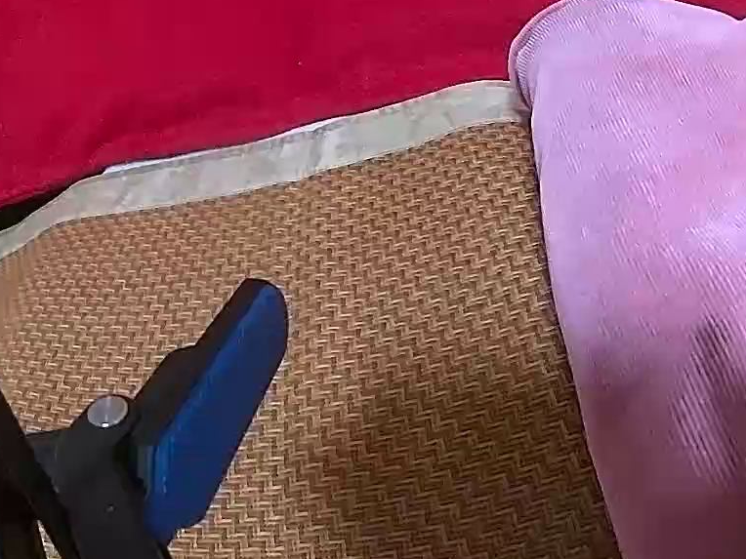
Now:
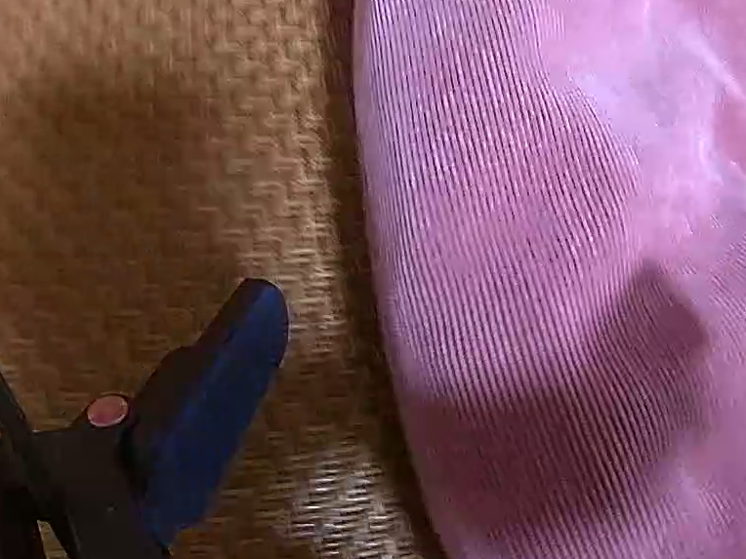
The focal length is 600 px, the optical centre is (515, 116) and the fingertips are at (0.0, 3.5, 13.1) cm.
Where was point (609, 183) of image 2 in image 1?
[725, 301]
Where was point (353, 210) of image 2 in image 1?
[577, 412]
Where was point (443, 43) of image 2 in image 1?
[588, 246]
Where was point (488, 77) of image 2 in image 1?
[621, 259]
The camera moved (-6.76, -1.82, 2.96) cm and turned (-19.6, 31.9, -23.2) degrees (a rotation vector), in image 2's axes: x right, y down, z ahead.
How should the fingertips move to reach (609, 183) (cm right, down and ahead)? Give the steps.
Match in image 1: (725, 301)
Lens distortion: noticeable, but triangulation still works here
Corrected for the turn = (725, 301) rotated by (19.6, -31.9, 23.2) degrees = (341, 86)
Parallax in x = 341 − 609 = -268 px
Pixels from centre = 341 − 515 = -174 px
Depth = (focal length × move right − pixels from centre × move ahead) / parallax = (600 × (-6.76) − (-174) × 2.96) / (-268) = (-4056 − (-515.04)) / (-268) = -3540.96 / (-268) = 13.2 cm
Right of the camera = (x − centre x) × depth / focal length = (609 − 515) × 13.2 / 600 = 2.1 cm
Down from the camera = (y − centre y) × depth / focal length = (183 − 116) × 13.2 / 600 = 1.5 cm
From the fingertips = (right, down, depth) − fingertips = (2.1, 1.5, 13.2) − (0.0, 3.5, 13.1) = (2.1, -2.0, 0.1) cm
Between the fingers? no
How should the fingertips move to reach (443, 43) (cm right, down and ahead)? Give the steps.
Match in image 1: (588, 246)
Lens distortion: small
Corrected for the turn = (588, 246) rotated by (19.6, -31.9, 23.2) degrees = (223, -13)
Parallax in x = 223 − 443 = -220 px
Pixels from centre = 223 − 515 = -292 px
Depth = (focal length × move right − pixels from centre × move ahead) / parallax = (600 × (-6.76) − (-292) × 2.96) / (-220) = (-4056 − (-864.32)) / (-220) = -3191.68 / (-220) = 14.5 cm
Right of the camera = (x − centre x) × depth / focal length = (443 − 515) × 14.5 / 600 = -1.7 cm
Down from the camera = (y − centre y) × depth / focal length = (43 − 116) × 14.5 / 600 = -1.8 cm
From the fingertips = (right, down, depth) − fingertips = (-1.7, -1.8, 14.5) − (0.0, 3.5, 13.1) = (-1.7, -5.3, 1.4) cm
Between the fingers? no
